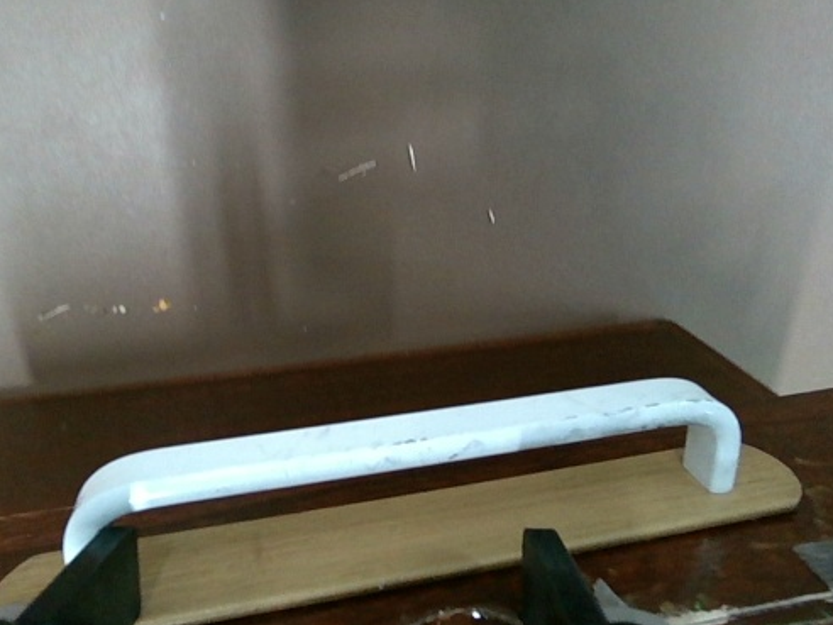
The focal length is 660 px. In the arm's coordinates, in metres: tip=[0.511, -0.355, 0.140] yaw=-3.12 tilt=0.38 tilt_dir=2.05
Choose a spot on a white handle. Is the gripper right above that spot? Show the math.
White handle: at (205, 470)
Going straight down, the gripper lands at: (329, 546)
Offset right in the picture ≈ -0.026 m
Offset up in the picture ≈ 0.033 m
Picture right, in the arm's axes = (cos(yaw), sin(yaw)) = (cos(-3.12), sin(-3.12)) = (-1.000, -0.022)
Picture up, in the arm's axes = (-sin(yaw), cos(yaw)) = (0.022, -1.000)
Move = offset right × picture right + offset up × picture up = -0.026 × (-1.000, -0.022) + 0.033 × (0.022, -1.000) = (0.027, -0.032) m
Target = tip + move = (0.511, -0.355) + (0.027, -0.032) = (0.538, -0.387) m
Distance to move = √(0.027² + (-0.032)²) = 0.042 m
Lined up (within 0.02 m)? 0.042 ≥ 0.02, so no
